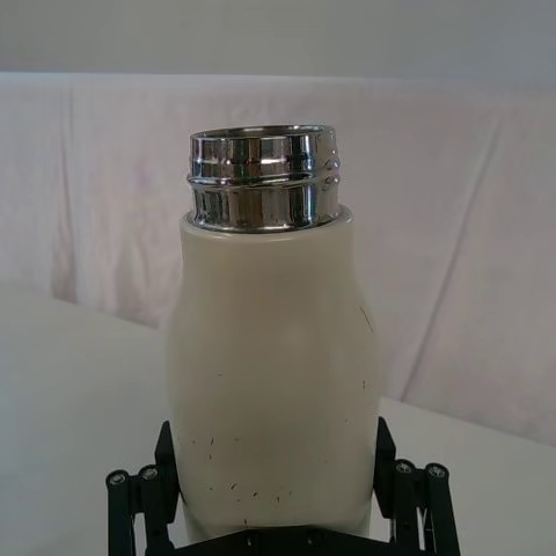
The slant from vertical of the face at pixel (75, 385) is 90 degrees.
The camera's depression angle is 20 degrees.
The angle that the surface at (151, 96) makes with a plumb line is 6 degrees.
